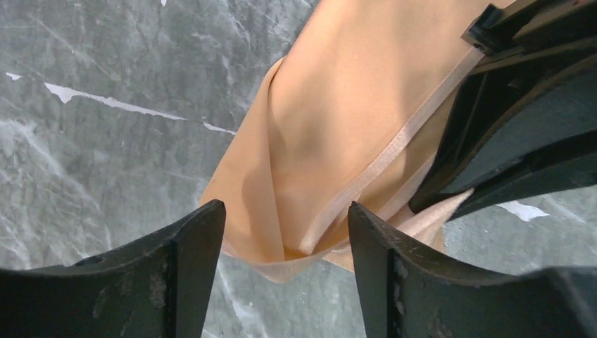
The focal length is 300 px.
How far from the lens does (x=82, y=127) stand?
202 millimetres

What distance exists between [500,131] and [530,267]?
0.117 meters

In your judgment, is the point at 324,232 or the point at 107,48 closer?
the point at 324,232

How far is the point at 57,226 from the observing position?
0.687 feet

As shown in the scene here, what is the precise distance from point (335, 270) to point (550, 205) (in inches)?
5.22

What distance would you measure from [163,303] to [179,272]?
1.1 centimetres

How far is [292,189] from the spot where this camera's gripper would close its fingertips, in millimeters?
28

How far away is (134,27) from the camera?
0.194 metres

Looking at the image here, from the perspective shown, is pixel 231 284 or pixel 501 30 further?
pixel 231 284

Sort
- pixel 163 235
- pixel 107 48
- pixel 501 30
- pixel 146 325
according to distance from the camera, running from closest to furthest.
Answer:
pixel 146 325
pixel 163 235
pixel 501 30
pixel 107 48

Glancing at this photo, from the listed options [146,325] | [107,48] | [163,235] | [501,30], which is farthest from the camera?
[107,48]

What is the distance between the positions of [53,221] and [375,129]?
8.89 inches

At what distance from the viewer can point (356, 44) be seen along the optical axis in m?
0.175

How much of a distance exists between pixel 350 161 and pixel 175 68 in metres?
0.125

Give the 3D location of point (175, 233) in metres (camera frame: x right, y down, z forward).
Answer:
(-0.040, 0.020, 0.098)

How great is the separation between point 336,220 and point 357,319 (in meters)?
0.071

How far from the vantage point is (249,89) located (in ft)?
0.621

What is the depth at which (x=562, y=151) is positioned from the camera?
0.107 metres

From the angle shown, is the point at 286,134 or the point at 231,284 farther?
the point at 231,284

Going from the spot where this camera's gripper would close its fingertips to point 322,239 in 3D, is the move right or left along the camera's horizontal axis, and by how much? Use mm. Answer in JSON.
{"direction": "right", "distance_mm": 20}

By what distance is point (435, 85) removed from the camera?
6.81 inches

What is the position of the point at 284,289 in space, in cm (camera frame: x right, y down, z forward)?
(-0.9, 7.7, 19.6)

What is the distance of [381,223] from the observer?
0.364 feet

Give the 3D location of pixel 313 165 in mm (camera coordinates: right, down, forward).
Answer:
(9, -3, 178)

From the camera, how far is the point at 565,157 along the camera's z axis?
0.347 feet

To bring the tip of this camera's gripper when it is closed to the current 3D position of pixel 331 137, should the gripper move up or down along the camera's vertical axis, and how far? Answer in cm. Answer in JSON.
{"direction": "up", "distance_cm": 3.7}

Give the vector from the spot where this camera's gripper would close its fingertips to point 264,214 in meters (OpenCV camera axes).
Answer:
(-0.012, 0.007, 0.019)
